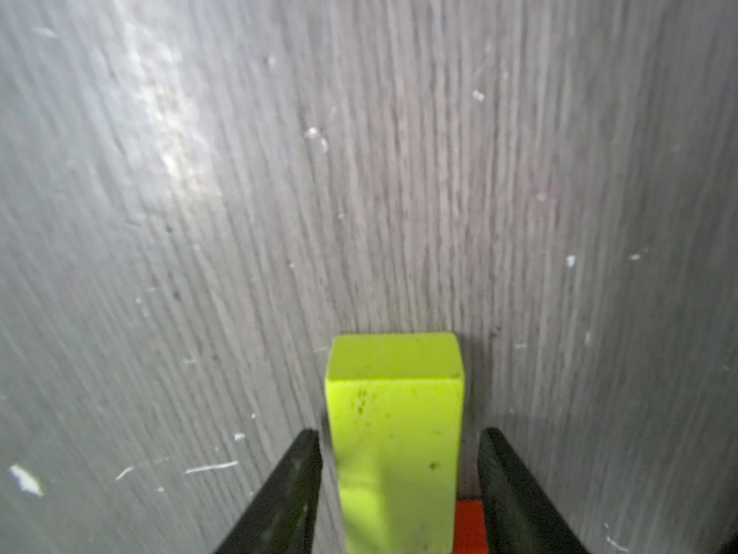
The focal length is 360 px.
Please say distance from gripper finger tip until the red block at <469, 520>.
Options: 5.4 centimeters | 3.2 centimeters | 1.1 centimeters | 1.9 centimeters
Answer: 3.2 centimeters
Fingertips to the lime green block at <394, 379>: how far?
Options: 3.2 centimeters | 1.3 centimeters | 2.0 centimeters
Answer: 3.2 centimeters
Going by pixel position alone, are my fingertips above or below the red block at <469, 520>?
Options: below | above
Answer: above
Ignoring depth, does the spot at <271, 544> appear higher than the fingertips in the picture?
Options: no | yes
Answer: no
